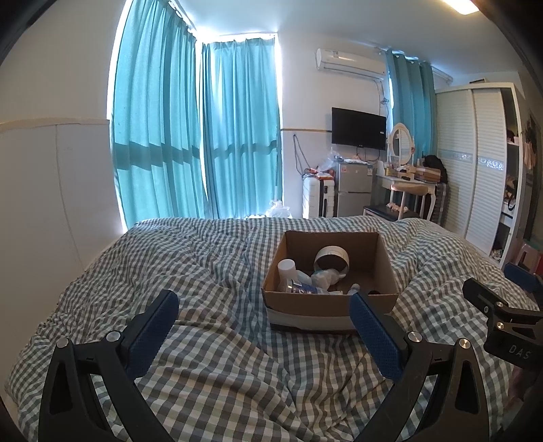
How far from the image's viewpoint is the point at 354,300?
0.098 metres

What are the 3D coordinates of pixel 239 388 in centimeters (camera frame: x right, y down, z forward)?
(-2.7, 17.2, 18.4)

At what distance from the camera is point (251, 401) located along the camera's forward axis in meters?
0.175

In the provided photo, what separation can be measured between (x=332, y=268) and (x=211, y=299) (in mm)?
258

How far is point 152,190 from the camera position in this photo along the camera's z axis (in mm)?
1221

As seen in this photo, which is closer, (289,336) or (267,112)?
(289,336)

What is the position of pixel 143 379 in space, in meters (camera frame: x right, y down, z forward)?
(-0.131, 0.159, 0.157)

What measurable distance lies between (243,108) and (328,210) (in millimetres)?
1527

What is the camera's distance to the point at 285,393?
21.5 cm

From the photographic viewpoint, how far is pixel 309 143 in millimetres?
2207

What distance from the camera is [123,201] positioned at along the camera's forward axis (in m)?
0.963

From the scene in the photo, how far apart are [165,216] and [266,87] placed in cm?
187.5

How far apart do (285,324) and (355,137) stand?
7.858ft

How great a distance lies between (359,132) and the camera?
2055 millimetres

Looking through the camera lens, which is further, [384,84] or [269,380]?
[384,84]

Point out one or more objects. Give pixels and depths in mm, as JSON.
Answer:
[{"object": "bed", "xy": [210, 367], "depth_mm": 206}]

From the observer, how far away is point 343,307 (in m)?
0.289

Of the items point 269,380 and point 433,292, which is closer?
point 269,380
